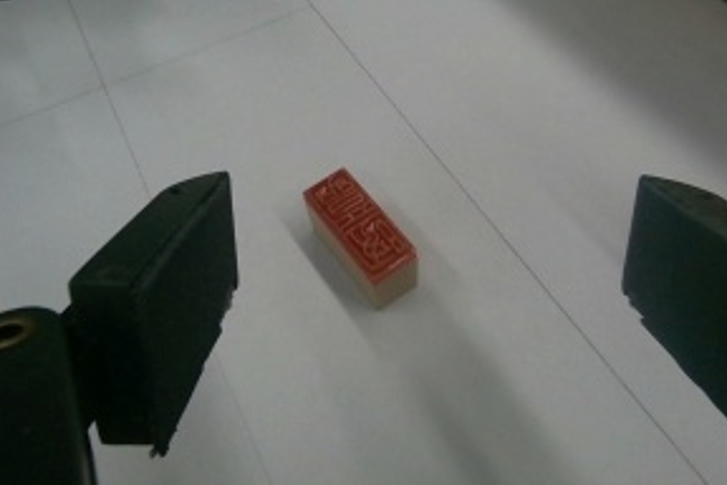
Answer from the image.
Q: I'd like the real length of the small wooden block, please.
1) 23 millimeters
2) 13 millimeters
3) 72 millimeters
4) 40 millimeters
A: 4
Q: How wide does the small wooden block measure?
1) 70 millimeters
2) 143 millimeters
3) 34 millimeters
4) 16 millimeters
A: 4
